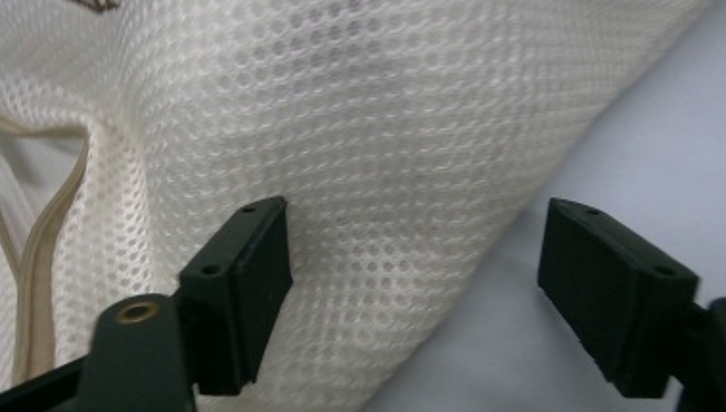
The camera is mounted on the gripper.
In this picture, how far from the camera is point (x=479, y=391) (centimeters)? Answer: 10.4
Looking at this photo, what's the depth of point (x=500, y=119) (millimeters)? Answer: 96
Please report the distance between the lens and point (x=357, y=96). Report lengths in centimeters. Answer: 9.1
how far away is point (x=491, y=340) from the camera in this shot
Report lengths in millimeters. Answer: 110
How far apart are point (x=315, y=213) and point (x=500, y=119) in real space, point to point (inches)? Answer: 1.9
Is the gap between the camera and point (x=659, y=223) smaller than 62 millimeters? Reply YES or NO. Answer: NO
